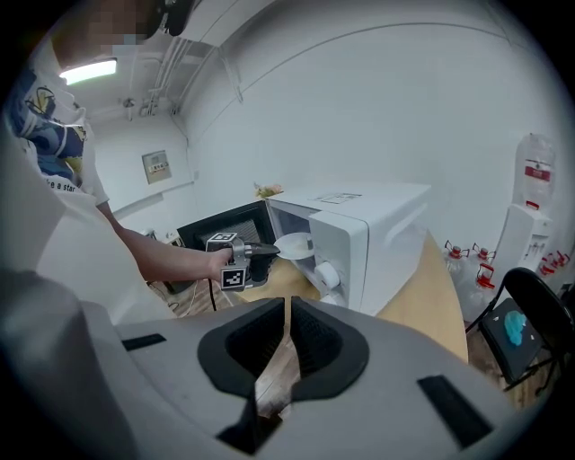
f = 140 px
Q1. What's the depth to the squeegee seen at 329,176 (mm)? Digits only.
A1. not found

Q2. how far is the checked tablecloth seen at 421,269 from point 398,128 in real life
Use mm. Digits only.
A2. can't see any checked tablecloth

Q3. Which of the microwave seen at 364,234 and point 411,200 is the camera farther from?
A3. point 411,200

